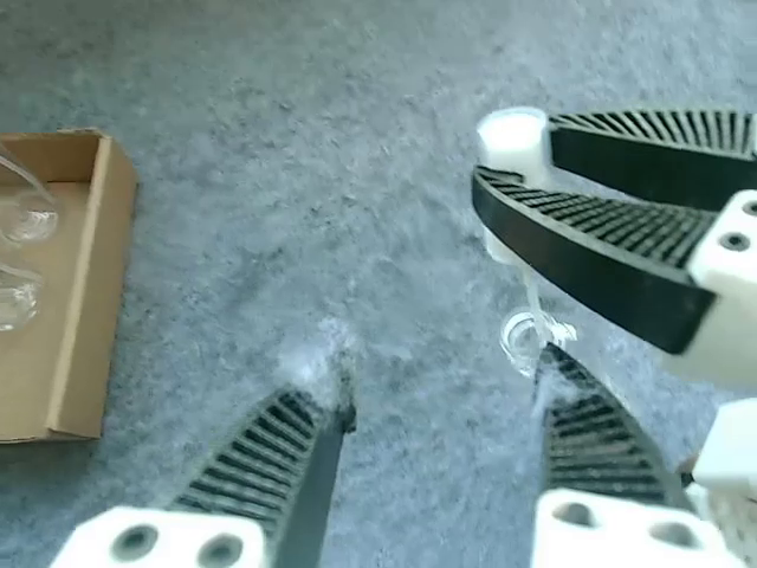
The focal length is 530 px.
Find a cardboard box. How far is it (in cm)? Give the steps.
Position in the image: (32, 352)
Edge pixels: (68, 133), (68, 438)
Apparent size = 438 - 133 = 305 px
Actual size ≈ 15.3 cm
Depth = focal length × actual size / apparent size = 530 × 15.3 / 305 = 26.6 cm
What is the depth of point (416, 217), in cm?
29.5
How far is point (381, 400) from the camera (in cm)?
26.1
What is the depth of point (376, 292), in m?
0.280
